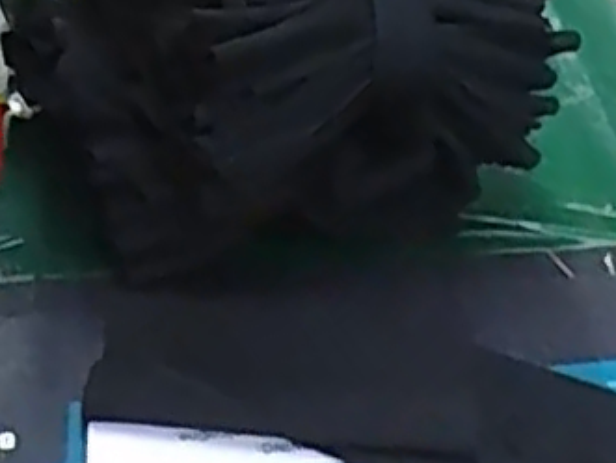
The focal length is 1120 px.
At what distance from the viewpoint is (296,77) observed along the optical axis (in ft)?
1.49

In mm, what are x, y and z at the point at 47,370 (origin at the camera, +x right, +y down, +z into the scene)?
(-117, 62, 508)

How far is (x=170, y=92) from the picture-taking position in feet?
1.59

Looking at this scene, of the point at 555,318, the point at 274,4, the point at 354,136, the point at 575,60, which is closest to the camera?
the point at 274,4

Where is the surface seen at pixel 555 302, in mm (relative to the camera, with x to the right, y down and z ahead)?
(123, 35, 555)

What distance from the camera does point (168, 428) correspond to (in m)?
0.49

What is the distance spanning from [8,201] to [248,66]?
187 mm

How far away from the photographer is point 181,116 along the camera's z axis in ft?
1.57

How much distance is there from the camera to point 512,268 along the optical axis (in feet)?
1.86

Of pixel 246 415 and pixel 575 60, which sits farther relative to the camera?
pixel 575 60

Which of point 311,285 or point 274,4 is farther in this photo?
point 311,285

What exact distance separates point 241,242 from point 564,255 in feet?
0.56

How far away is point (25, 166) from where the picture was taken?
1.883ft

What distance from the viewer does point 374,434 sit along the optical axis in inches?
19.26

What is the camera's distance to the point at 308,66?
1.488 feet

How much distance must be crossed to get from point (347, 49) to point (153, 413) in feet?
0.59

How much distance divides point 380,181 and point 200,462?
150 mm

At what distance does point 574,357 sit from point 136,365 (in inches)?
8.05

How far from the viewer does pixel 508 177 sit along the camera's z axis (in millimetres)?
605

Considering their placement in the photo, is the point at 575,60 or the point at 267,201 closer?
the point at 267,201

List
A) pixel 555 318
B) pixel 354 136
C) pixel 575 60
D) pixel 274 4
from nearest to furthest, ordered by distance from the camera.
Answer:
pixel 274 4 < pixel 354 136 < pixel 555 318 < pixel 575 60

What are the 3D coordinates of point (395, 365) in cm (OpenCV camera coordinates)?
(4.0, 6.1, 51.1)

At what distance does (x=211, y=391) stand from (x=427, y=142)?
150mm
